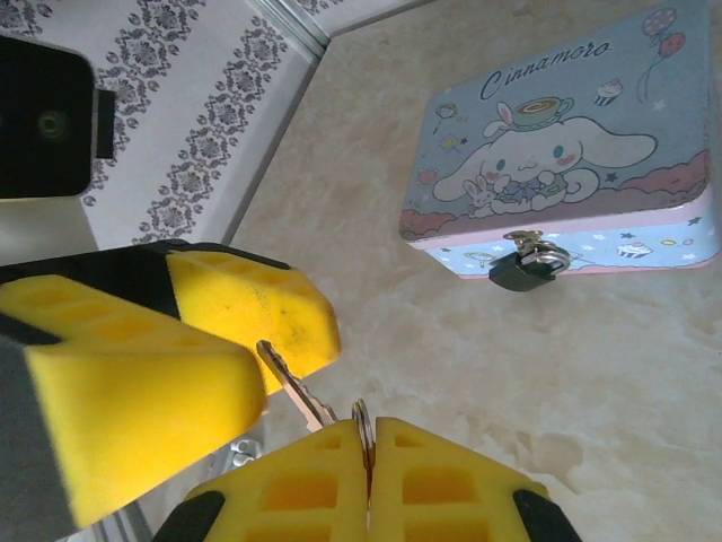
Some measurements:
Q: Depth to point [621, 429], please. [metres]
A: ~0.240 metres
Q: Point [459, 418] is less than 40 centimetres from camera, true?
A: Yep
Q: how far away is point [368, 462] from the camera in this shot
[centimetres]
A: ~7.3 centimetres
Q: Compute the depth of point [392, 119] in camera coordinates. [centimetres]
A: ~50.1 centimetres
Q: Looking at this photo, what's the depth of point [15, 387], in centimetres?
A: ~7.5 centimetres
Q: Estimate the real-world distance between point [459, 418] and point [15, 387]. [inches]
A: ~10.8 inches
